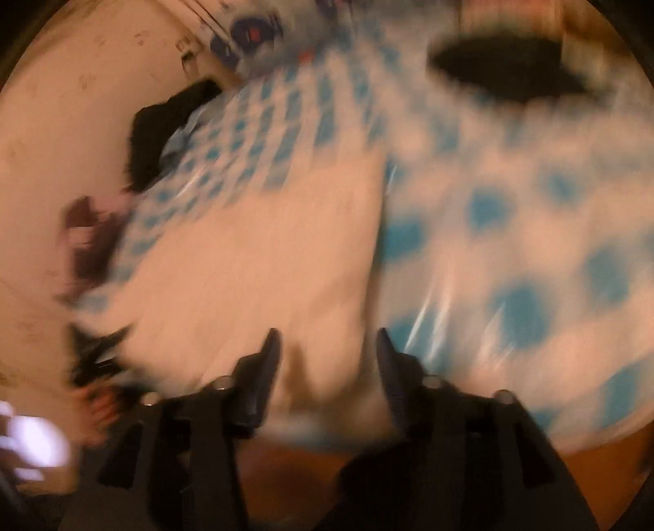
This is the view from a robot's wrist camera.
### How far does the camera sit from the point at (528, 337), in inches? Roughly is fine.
6 in.

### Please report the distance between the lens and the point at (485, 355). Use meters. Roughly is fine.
0.18 m.

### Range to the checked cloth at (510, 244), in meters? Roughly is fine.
0.20 m.

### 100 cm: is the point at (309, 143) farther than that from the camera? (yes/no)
No.

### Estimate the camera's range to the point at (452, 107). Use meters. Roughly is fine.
0.33 m.

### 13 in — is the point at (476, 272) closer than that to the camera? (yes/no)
Yes.

